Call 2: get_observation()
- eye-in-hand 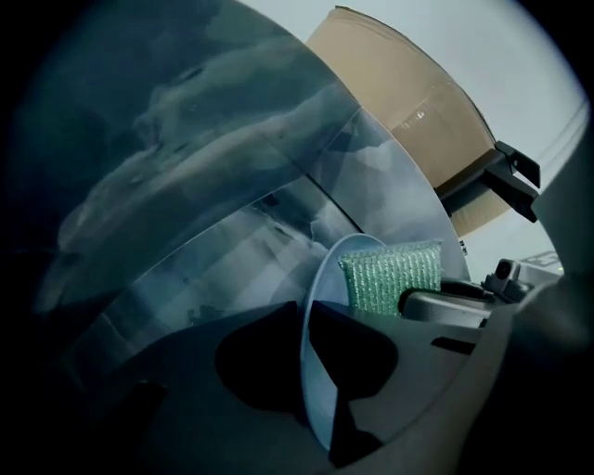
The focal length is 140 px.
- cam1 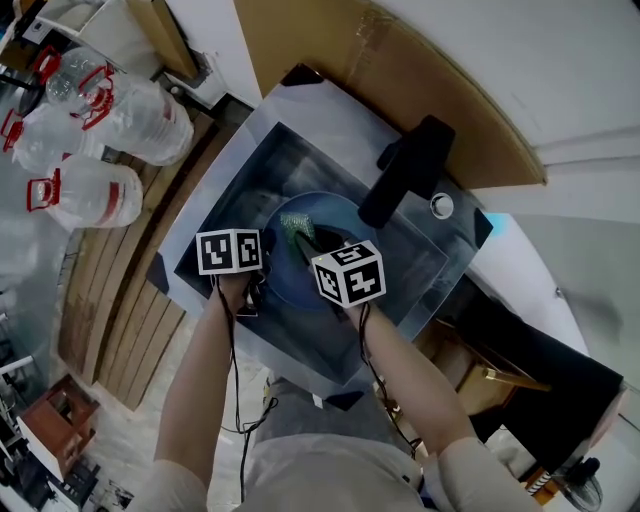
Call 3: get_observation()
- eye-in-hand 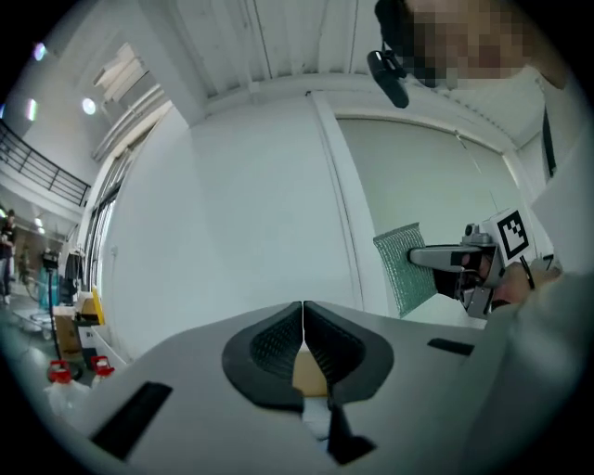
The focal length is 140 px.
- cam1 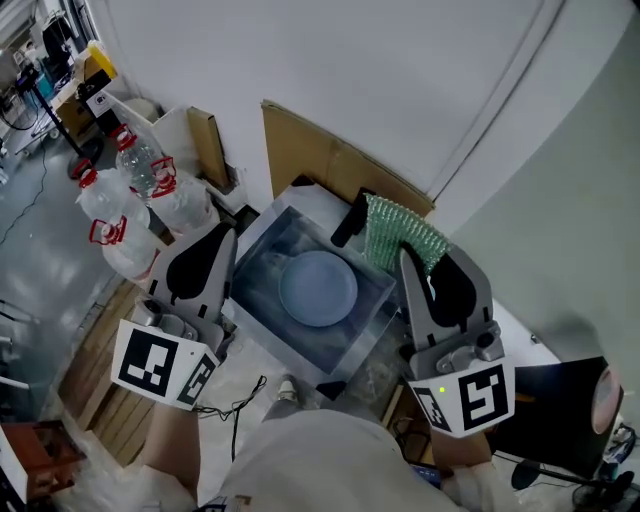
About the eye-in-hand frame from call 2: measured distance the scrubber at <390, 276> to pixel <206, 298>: 13 cm.
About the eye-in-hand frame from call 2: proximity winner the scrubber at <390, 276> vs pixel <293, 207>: The scrubber at <390, 276>.
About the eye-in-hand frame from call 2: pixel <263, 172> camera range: 10 cm.
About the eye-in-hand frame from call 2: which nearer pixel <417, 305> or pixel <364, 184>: Pixel <417, 305>.
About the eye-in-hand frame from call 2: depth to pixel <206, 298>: 8 cm.
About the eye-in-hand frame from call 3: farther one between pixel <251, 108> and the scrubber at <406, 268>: Pixel <251, 108>.
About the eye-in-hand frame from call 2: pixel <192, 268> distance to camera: 8 cm.
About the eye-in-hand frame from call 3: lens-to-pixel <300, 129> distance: 79 cm.
